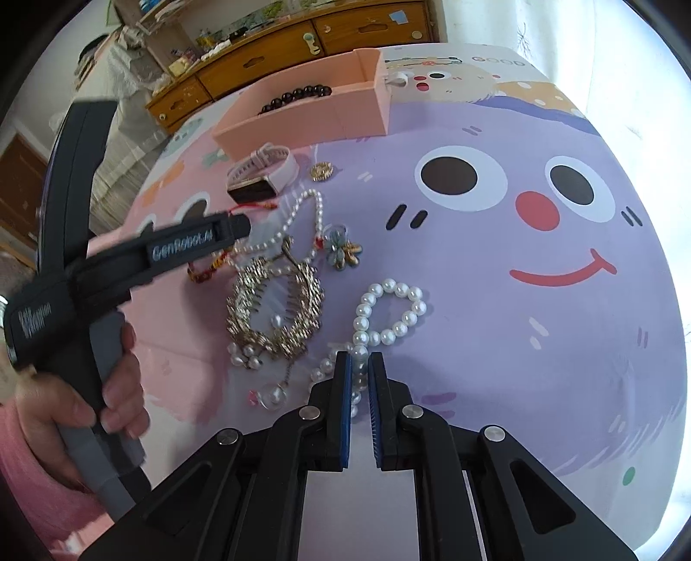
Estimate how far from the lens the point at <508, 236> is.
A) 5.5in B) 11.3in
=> A
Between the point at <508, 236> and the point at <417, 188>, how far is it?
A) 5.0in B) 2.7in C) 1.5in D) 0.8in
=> B
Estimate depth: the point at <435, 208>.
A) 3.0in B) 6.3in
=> B
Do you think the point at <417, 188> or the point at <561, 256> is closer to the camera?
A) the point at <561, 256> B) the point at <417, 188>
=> A
